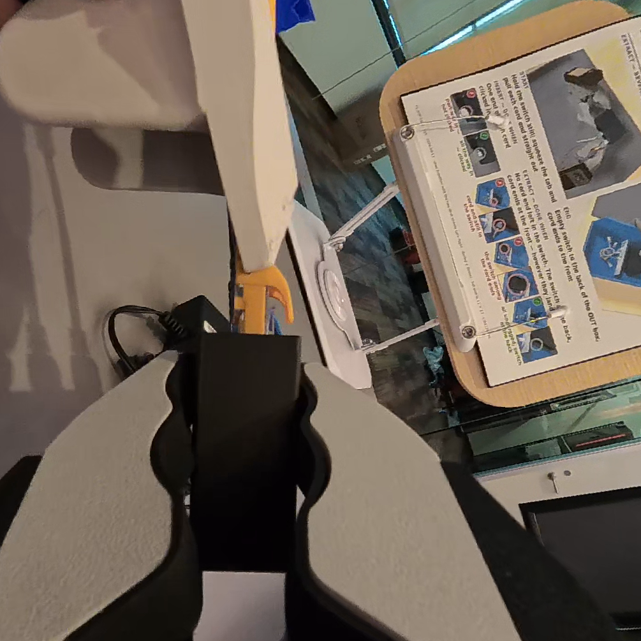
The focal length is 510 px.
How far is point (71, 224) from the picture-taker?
9.84 inches

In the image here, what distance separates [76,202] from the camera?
0.260 metres

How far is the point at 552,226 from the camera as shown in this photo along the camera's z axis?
20.60 inches

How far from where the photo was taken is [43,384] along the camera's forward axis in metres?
0.195

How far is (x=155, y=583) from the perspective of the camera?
2.42 inches

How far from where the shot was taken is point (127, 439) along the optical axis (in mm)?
89

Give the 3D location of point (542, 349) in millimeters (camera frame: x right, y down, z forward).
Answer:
(192, 33, 502)

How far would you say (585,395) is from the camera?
5.369 meters

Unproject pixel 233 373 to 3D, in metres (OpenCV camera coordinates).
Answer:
(-0.020, 0.012, 0.108)

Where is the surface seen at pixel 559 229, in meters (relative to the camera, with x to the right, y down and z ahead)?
(0.206, -0.074, 0.523)

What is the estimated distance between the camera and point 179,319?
0.282 metres

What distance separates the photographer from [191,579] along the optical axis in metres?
0.070

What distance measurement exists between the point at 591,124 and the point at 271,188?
509 mm
